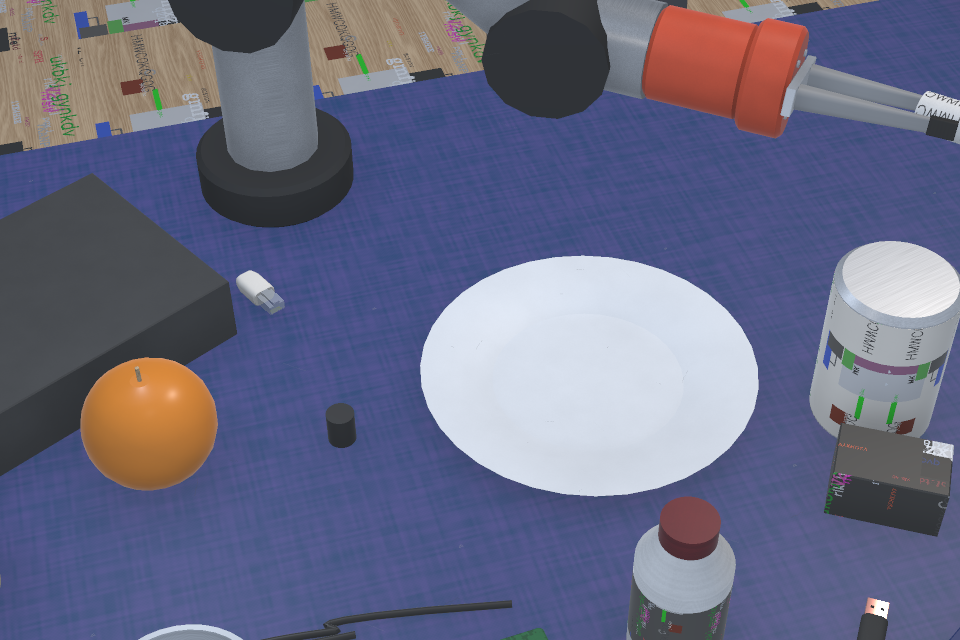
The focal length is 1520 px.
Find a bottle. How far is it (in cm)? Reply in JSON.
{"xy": [682, 576], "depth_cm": 75.4}
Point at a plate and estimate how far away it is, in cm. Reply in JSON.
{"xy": [589, 375], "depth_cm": 96.6}
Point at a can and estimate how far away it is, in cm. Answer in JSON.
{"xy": [885, 339], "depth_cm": 85.7}
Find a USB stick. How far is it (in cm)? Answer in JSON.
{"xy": [874, 620], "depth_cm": 82.2}
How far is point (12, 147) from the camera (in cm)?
269.9
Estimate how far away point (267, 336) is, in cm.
100.0
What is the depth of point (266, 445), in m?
0.930
